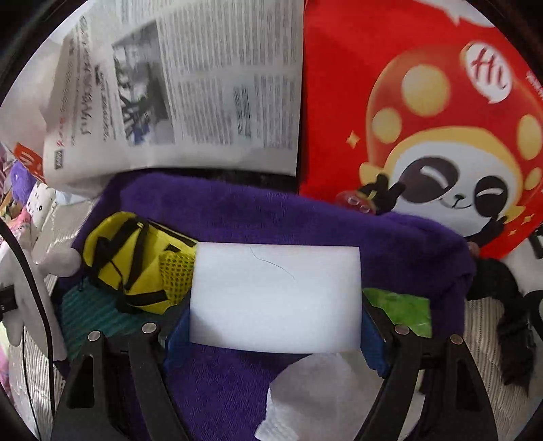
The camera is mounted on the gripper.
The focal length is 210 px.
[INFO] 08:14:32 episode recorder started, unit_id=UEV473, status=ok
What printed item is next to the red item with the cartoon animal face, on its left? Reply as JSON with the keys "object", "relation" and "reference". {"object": "newspaper", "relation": "left of", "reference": "red item with cartoon animal face"}
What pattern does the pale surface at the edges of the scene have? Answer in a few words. Thin stripes
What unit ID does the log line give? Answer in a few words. UEV473
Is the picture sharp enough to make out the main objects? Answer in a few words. Yes, fairly clear
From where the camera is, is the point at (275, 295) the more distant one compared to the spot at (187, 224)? No
